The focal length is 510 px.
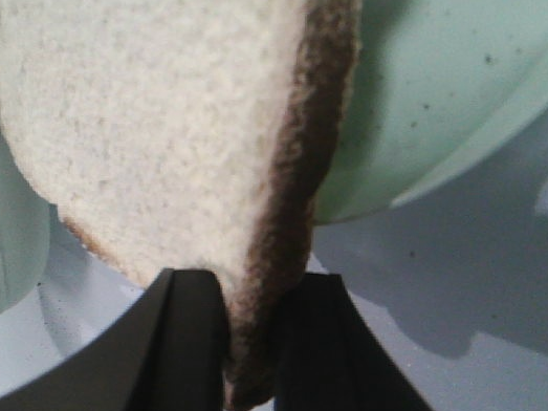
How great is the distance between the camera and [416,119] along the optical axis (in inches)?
4.61

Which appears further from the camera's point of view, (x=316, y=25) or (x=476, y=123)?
(x=476, y=123)

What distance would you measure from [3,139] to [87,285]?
9.7 centimetres

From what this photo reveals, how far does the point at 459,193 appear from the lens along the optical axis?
0.122 m

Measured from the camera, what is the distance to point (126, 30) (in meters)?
0.116

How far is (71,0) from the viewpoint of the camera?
12.7 centimetres

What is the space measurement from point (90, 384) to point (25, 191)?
0.529 ft

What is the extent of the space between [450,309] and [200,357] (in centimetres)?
7.2

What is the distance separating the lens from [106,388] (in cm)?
7.2

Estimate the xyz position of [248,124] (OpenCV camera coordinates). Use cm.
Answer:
(-0.5, -1.5, 9.2)

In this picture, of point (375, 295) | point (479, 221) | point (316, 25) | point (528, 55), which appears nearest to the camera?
point (316, 25)

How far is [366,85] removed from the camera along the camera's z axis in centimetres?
12.3

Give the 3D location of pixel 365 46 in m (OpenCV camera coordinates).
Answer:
(0.021, -0.037, 0.121)

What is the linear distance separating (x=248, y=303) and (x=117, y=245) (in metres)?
0.064

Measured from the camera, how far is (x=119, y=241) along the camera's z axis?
148 mm

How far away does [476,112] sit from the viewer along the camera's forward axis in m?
0.109

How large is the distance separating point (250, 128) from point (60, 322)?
0.256 metres

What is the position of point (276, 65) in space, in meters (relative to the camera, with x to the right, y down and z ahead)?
(0.000, -0.023, 0.084)

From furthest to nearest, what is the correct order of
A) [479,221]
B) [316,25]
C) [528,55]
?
[479,221] → [528,55] → [316,25]

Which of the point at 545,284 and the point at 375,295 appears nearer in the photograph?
the point at 545,284

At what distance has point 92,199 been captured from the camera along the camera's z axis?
0.152 m

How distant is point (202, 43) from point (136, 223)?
58 mm

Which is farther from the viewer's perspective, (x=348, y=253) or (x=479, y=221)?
(x=348, y=253)
